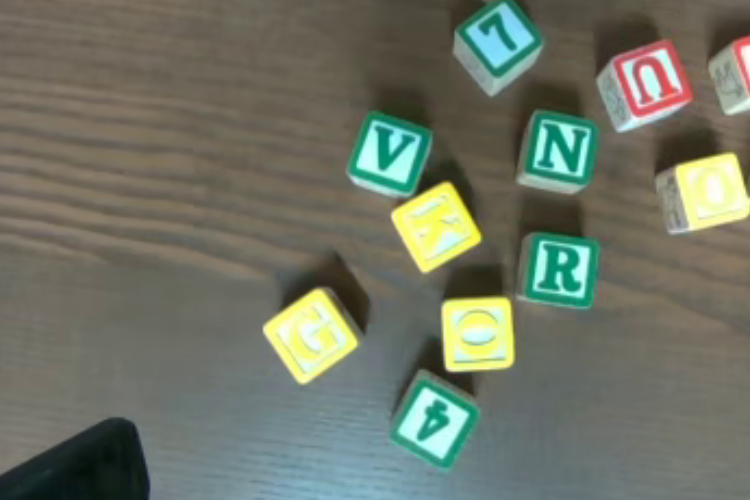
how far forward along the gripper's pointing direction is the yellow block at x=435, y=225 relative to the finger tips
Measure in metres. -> 0.202m.
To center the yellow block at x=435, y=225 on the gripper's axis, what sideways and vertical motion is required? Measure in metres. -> 0.018m left, then 0.068m down.
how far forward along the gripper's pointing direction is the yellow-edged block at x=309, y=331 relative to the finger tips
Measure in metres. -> 0.174m.
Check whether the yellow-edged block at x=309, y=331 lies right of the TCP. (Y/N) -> N.
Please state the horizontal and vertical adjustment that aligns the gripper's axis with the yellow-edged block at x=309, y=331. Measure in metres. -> 0.070m left, then 0.104m down.
